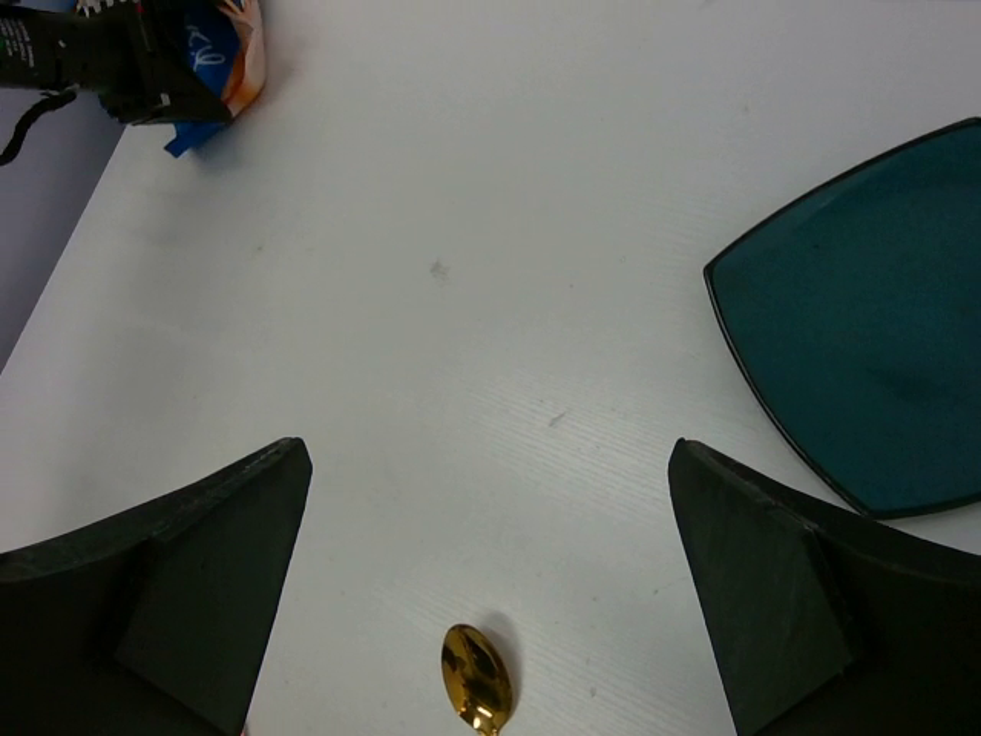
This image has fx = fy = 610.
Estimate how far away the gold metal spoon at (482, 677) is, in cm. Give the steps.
Physical span: about 3.7 cm
Edge pixels: (448, 691), (505, 668)
Apparent span = sqrt((505 - 448)^2 + (691 - 668)^2) = 61 px
Depth = focal length * physical span / apparent span = 610 * 3.7 / 61 = 37.0 cm
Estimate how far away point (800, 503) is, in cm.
9.7
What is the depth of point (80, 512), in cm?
54.8
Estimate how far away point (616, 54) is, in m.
0.457
